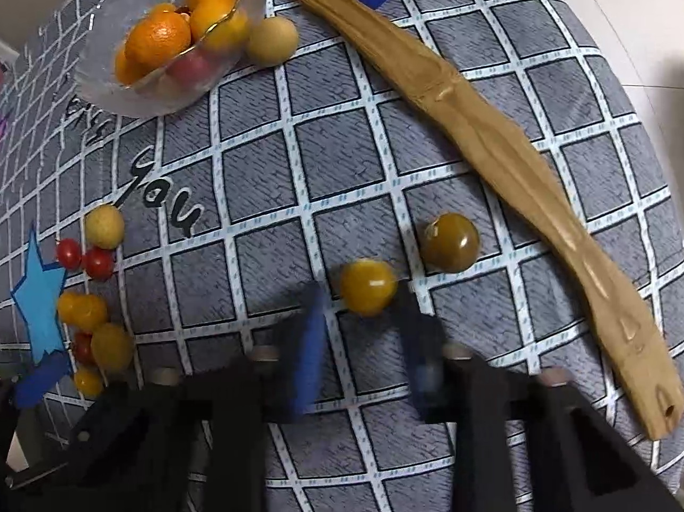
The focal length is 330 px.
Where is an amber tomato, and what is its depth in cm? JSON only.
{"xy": [368, 286], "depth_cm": 11.2}
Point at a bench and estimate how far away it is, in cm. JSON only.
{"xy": [551, 71], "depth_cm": 13.3}
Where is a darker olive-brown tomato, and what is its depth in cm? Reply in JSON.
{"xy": [450, 243], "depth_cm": 11.1}
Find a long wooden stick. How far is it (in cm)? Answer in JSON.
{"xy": [461, 113], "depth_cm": 13.1}
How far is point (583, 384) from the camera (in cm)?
10.5
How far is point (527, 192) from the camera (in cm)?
12.1
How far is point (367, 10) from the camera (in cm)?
15.0
